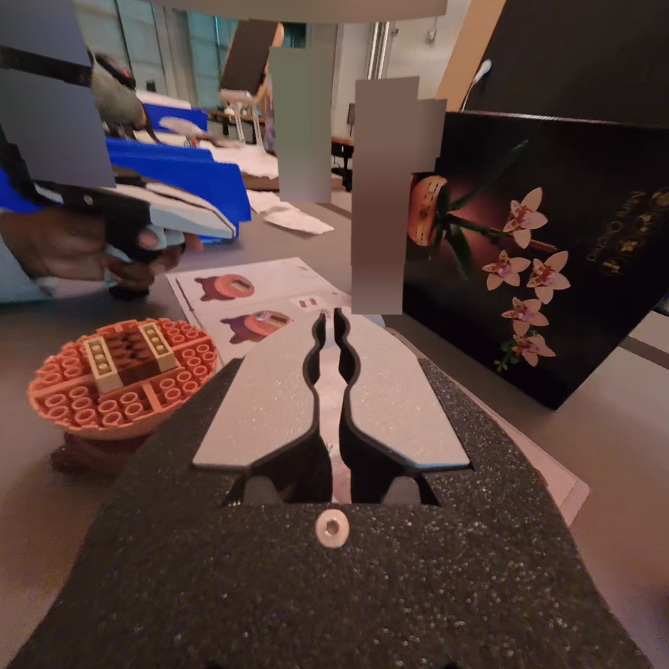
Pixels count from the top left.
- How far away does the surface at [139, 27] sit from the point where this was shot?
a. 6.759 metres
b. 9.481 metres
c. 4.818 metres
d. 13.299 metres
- c
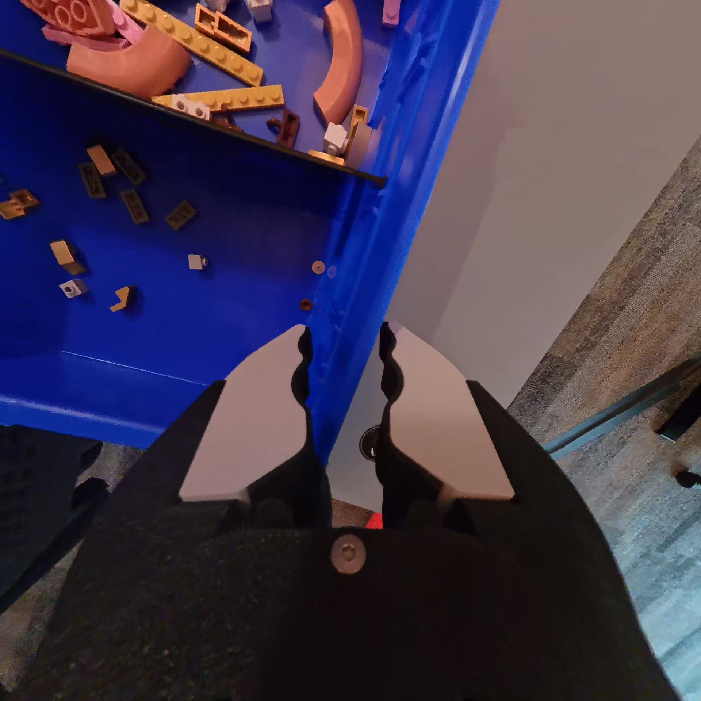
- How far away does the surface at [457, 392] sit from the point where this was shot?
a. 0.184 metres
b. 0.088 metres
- b
